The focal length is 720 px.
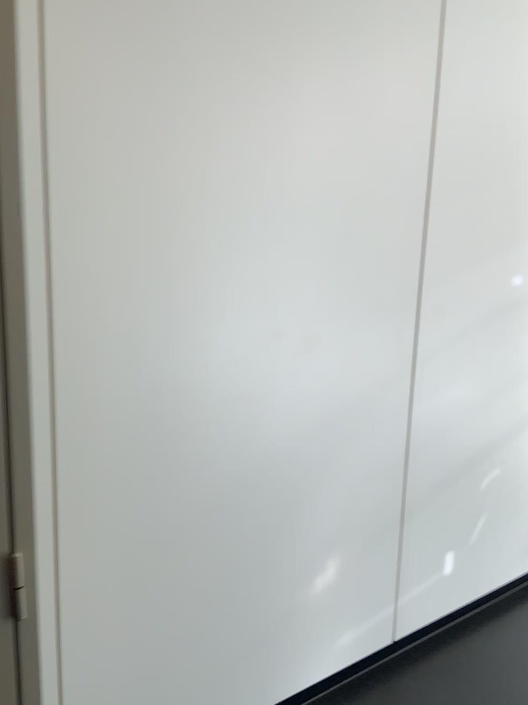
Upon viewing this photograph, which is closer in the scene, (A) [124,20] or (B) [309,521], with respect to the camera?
(A) [124,20]

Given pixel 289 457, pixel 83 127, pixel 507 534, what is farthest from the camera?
pixel 507 534

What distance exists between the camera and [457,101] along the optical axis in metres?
2.06

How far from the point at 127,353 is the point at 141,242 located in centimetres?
24

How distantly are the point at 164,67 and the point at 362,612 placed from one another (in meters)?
1.66

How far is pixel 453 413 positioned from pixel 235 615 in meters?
0.97

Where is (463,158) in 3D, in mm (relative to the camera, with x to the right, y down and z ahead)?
(593, -576, 2131)

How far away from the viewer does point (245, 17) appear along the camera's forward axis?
1560 millimetres

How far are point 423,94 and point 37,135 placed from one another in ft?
3.66

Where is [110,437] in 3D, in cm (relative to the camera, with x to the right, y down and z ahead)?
(-33, 18, 153)

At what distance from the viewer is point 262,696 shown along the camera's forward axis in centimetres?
199

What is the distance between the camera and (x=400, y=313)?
6.79 ft

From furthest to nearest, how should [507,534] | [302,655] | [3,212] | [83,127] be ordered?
[507,534] > [302,655] > [83,127] > [3,212]

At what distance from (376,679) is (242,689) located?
20.5 inches

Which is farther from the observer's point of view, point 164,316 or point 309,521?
point 309,521

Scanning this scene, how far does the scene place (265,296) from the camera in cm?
174

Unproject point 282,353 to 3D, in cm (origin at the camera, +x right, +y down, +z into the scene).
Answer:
(5, 0, 181)

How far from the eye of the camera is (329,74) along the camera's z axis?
1.74 m

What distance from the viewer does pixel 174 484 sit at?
167 cm

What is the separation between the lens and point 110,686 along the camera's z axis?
5.39 ft

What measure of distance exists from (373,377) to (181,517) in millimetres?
696

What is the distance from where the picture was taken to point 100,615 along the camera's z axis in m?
1.59

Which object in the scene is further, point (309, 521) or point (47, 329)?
point (309, 521)
